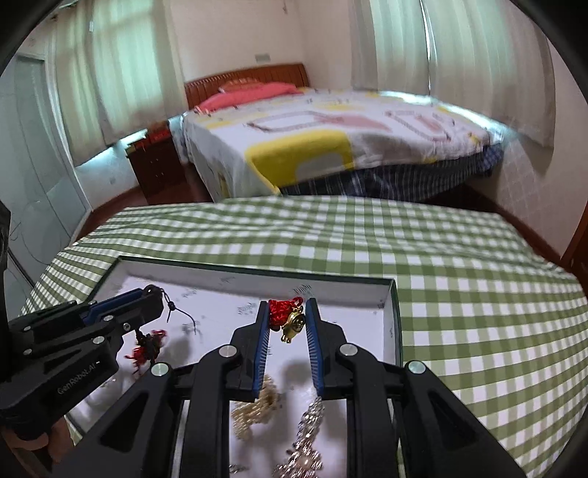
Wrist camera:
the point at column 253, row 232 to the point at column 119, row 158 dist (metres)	2.413
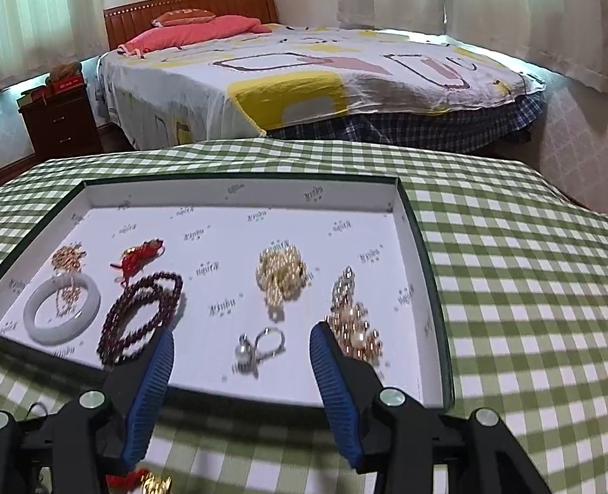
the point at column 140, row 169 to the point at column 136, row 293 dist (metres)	0.245
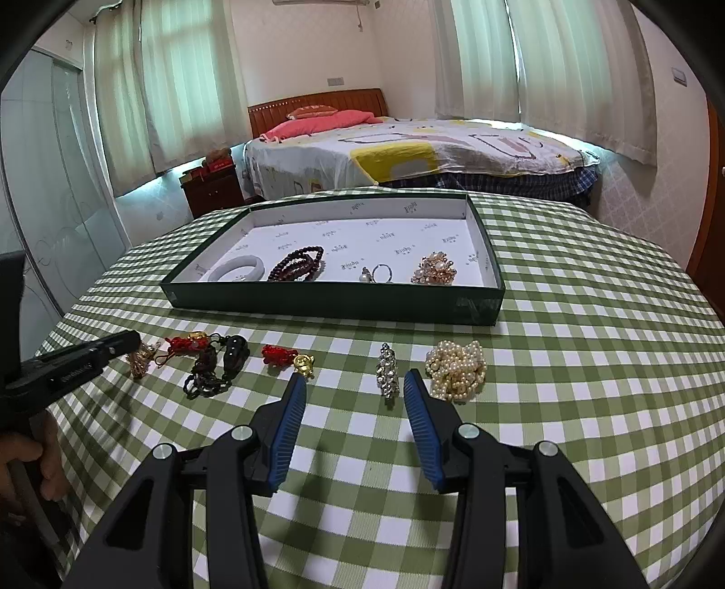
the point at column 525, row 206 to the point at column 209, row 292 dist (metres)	0.439
